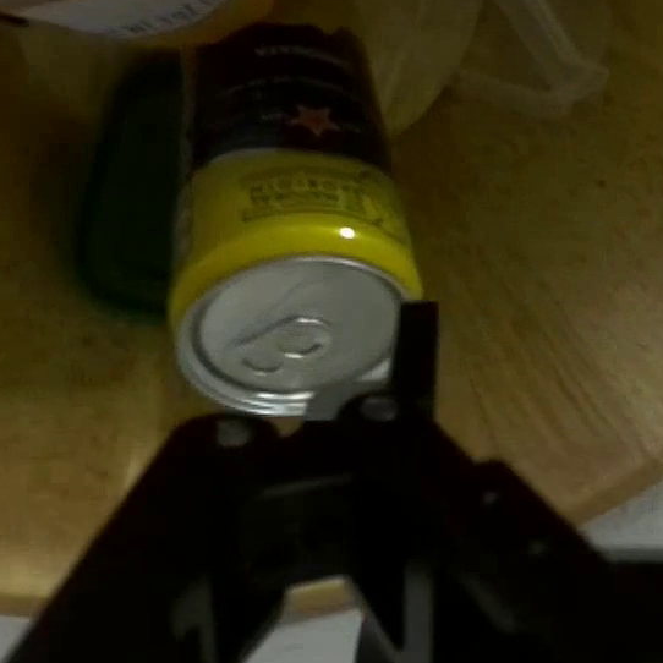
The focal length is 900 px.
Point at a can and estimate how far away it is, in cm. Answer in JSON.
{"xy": [296, 270], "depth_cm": 19.0}
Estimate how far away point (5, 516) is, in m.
0.270
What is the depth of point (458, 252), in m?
0.328
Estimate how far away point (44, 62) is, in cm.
29.6
